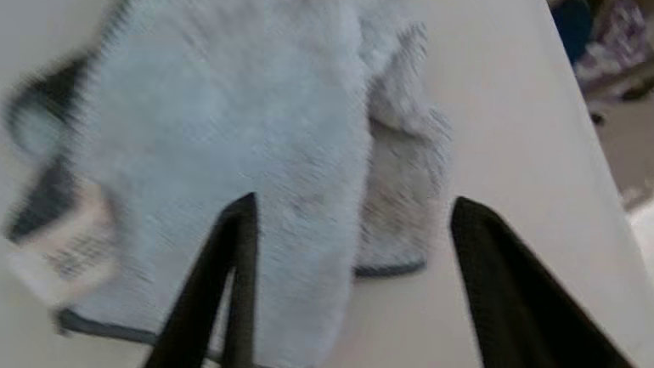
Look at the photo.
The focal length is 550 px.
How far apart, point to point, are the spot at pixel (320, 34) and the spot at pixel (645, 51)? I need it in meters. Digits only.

1.106

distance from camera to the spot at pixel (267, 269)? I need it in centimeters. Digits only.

16.9

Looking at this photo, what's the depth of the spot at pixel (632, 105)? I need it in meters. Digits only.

1.176

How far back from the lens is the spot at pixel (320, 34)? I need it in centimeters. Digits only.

17.4

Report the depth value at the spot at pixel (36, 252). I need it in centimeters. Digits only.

14.5

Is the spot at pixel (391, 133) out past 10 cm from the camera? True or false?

True.

